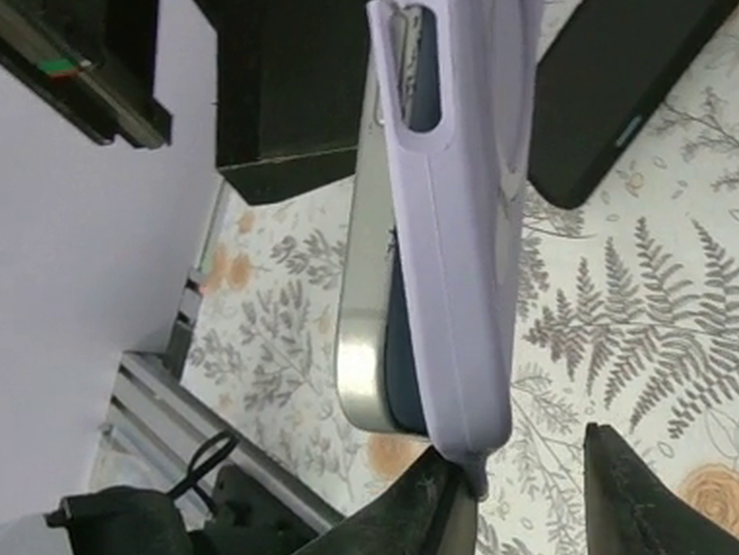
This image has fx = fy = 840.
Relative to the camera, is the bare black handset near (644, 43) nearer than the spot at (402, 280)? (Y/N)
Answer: N
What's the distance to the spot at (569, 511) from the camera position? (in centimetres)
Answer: It's roughly 39.1 cm from the lens.
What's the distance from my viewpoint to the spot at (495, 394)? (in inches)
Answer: The depth is 4.6 in.
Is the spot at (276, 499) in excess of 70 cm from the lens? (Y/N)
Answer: N
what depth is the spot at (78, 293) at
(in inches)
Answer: It's 29.8 in away.
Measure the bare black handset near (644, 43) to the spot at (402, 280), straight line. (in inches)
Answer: Roughly 12.4 in.
